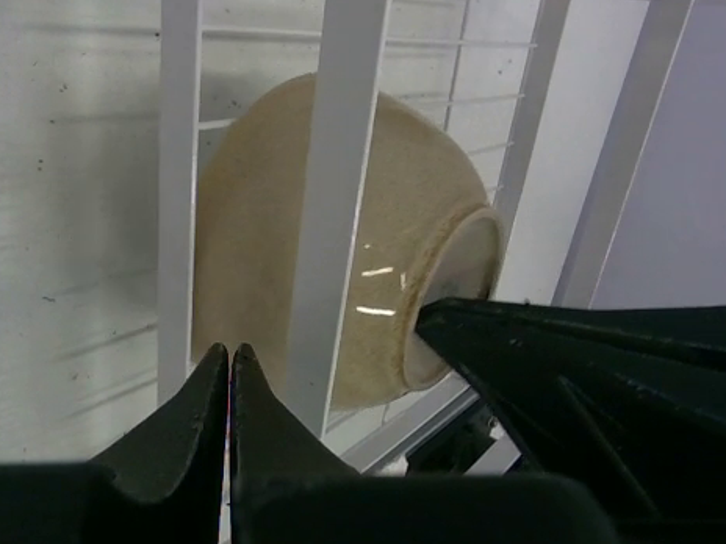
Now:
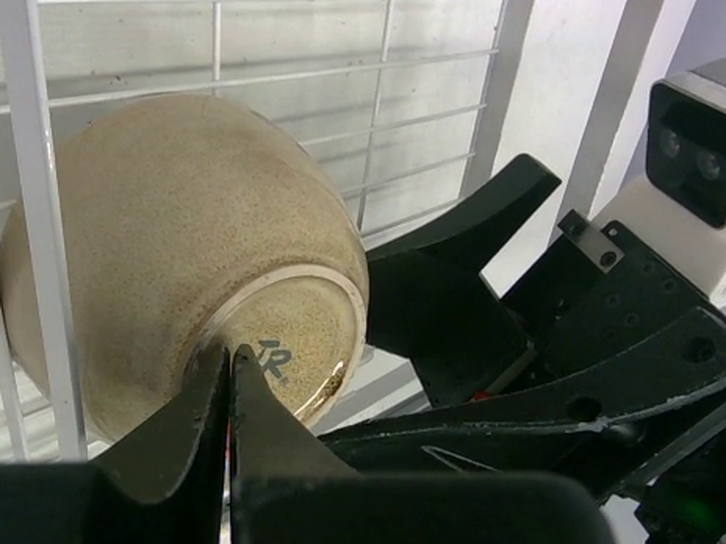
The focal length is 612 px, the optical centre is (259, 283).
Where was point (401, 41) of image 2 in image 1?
[435, 83]
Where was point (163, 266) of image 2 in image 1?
[375, 251]
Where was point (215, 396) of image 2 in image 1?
on the gripper
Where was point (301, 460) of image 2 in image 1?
on the gripper
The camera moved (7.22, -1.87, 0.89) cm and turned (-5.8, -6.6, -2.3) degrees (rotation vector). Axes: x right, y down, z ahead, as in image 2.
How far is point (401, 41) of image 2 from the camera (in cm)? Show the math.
In image 1: (435, 83)
Lens distortion: small
Without the rotation = (435, 83) rotated by (5.8, 6.6, 2.3) degrees = (533, 11)
Parallax in x = 533 - 401 = 132 px
Pixels from centre = 533 - 259 = 274 px
Depth = (focal length * move right - pixels from centre * move ahead) / parallax = (612 * 7.22 - 274 * 0.89) / 132 = (4418.64 - 243.86) / 132 = 4174.78 / 132 = 31.6 cm
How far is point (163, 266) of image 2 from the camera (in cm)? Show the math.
In image 1: (375, 251)
Lens distortion: small
Without the rotation = (375, 251) rotated by (5.8, 6.6, 2.3) degrees = (454, 193)
Parallax in x = 454 - 163 = 291 px
Pixels from centre = 454 - 259 = 195 px
Depth = (focal length * move right - pixels from centre * move ahead) / parallax = (612 * 7.22 - 195 * 0.89) / 291 = (4418.64 - 173.55) / 291 = 4245.09 / 291 = 14.6 cm
